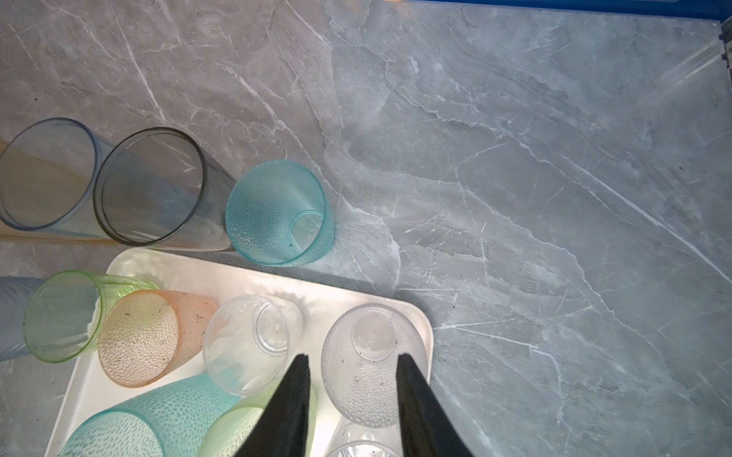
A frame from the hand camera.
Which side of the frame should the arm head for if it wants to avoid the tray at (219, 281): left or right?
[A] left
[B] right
[B] right
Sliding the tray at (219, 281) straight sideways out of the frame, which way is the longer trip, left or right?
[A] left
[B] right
[B] right
